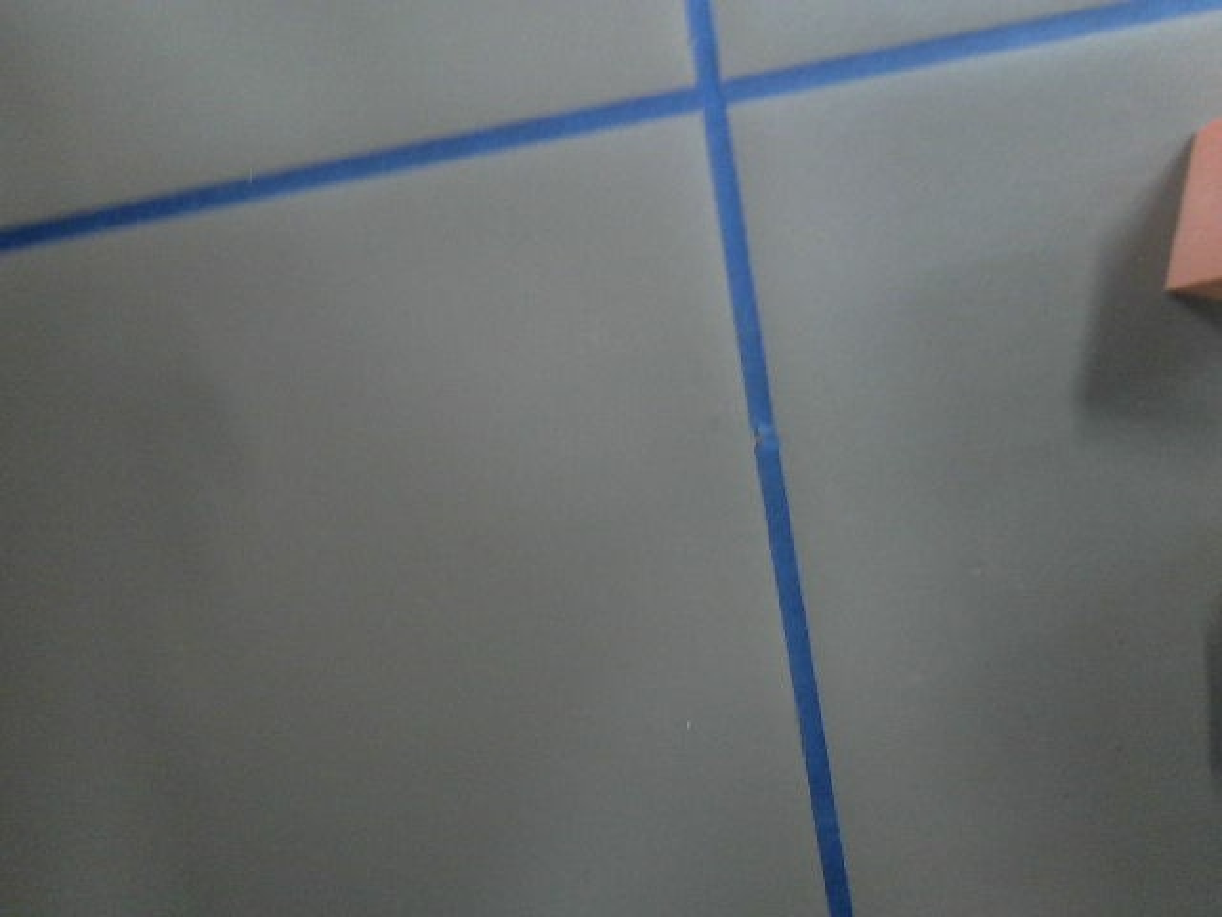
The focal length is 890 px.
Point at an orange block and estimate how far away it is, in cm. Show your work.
Pixel: (1194, 272)
Opposite edges: (1194, 142), (1194, 295)
Apparent span = 295 - 142 = 153 px
Real span ~ 5.9 cm
Depth = focal length * real span / apparent span = 890 * 5.9 / 153 = 34.3 cm
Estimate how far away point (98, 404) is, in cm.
37.8
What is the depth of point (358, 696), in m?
0.383
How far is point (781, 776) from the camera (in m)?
0.374
